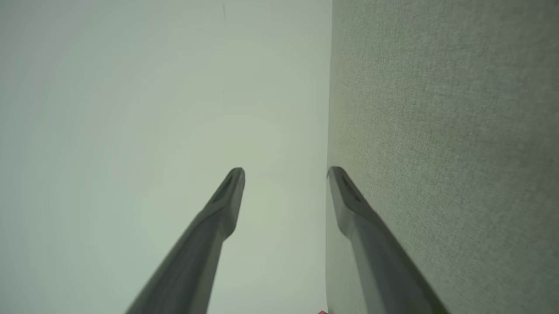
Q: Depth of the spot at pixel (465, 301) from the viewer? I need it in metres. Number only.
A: 0.150
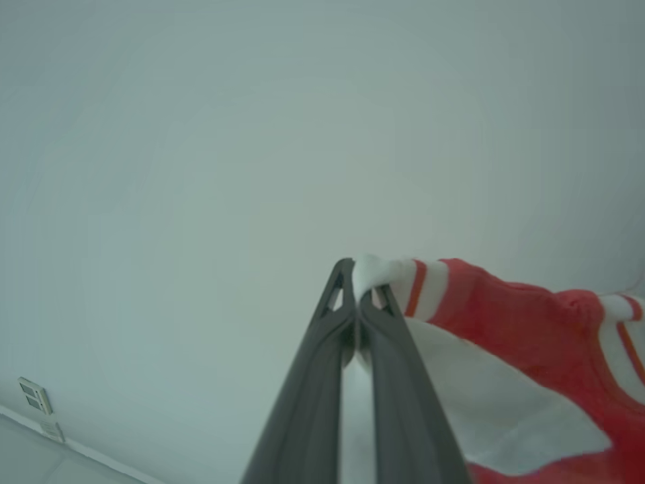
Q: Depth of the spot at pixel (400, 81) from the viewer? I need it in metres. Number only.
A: 0.302
